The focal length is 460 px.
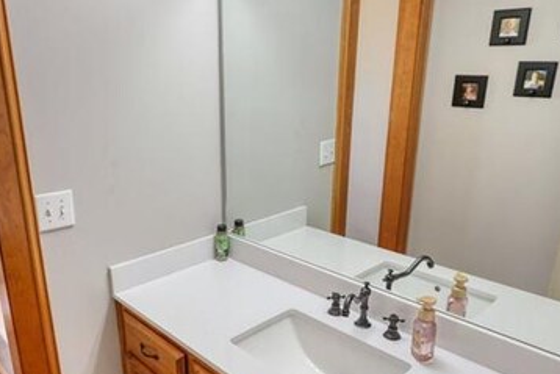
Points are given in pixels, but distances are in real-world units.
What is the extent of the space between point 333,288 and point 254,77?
88 cm

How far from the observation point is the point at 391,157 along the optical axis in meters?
1.58

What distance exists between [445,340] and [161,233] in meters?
1.03

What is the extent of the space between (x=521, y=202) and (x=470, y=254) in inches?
7.8

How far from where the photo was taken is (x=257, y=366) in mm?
1221

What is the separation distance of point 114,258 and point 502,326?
4.03 ft

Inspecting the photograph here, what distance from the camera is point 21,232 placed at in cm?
132

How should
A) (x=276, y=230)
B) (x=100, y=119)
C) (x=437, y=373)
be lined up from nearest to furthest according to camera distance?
1. (x=437, y=373)
2. (x=100, y=119)
3. (x=276, y=230)

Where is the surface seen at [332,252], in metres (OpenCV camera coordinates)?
(0.18, 0.25, 1.72)

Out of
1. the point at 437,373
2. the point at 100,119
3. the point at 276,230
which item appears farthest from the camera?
the point at 276,230

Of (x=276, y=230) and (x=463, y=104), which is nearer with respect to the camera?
(x=463, y=104)

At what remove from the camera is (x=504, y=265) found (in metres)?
1.37

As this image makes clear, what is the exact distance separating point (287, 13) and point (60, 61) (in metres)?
0.87

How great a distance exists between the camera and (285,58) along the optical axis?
1872 mm

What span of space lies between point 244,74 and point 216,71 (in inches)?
4.8

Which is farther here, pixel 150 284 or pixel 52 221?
pixel 150 284

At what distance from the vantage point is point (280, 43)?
187 centimetres

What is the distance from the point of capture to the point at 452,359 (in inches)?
51.7

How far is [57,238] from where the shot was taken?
1425 millimetres

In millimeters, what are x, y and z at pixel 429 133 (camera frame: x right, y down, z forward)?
(428, -150, 1461)

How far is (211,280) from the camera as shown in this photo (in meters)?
1.73

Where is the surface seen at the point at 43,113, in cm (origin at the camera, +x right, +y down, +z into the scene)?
(-72, -22, 134)
